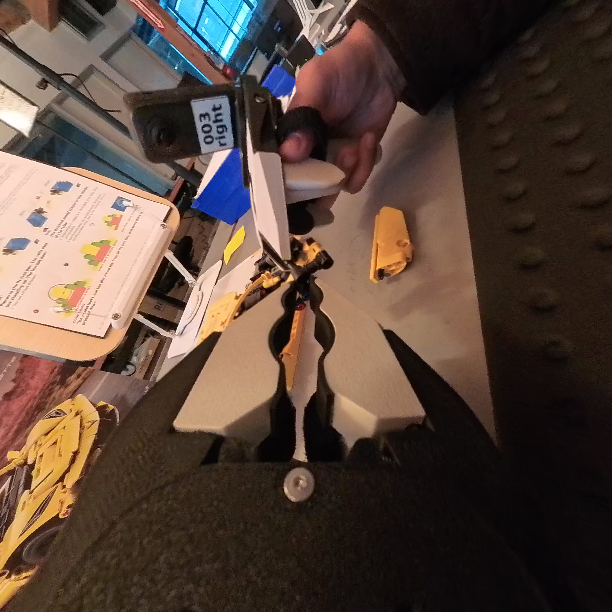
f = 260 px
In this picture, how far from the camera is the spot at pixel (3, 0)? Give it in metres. 3.092 metres
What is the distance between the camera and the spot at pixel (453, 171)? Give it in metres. 0.197 metres
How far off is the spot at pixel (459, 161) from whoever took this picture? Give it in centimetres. 19.6 centimetres
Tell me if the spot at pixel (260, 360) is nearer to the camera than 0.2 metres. yep
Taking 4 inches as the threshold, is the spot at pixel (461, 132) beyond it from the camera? yep
